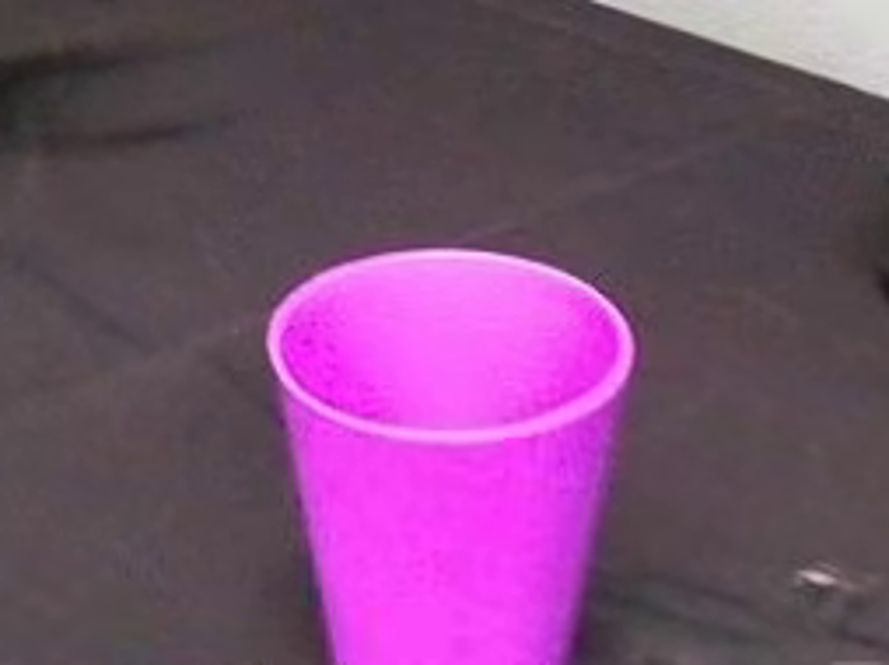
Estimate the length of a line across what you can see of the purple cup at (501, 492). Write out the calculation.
Physical size ≈ 5.4 cm
Edges: (306, 531), (608, 472)
Size in the image = √((608 − 306)² + (531 − 472)²) = 308 px
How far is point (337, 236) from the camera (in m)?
0.462
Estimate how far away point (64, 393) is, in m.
0.376
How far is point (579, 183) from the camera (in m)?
0.503
